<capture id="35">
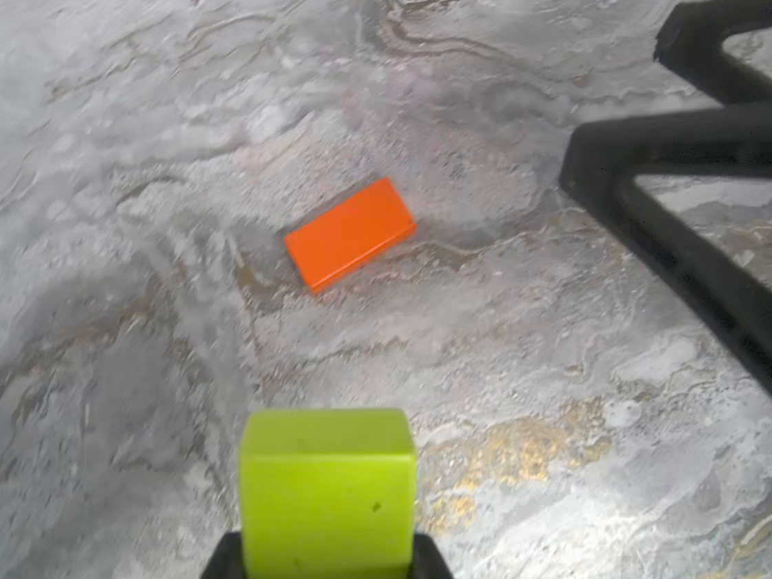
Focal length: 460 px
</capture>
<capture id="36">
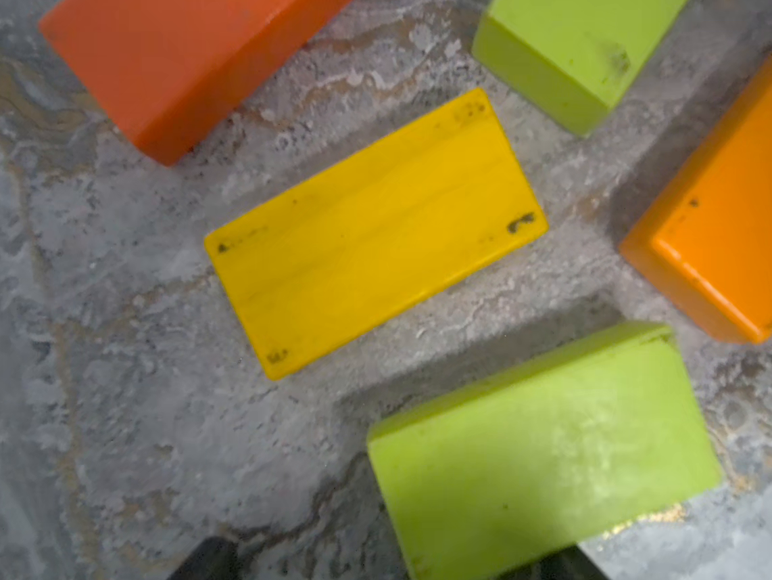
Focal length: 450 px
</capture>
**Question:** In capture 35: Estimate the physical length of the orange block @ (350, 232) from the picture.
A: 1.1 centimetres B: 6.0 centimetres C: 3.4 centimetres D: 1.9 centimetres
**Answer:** B

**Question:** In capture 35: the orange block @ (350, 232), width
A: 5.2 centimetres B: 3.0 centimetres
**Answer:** B

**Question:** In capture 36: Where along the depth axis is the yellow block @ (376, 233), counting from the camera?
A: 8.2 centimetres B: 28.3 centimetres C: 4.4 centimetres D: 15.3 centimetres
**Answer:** A

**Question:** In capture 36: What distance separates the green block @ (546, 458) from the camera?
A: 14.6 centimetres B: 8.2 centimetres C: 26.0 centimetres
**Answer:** B

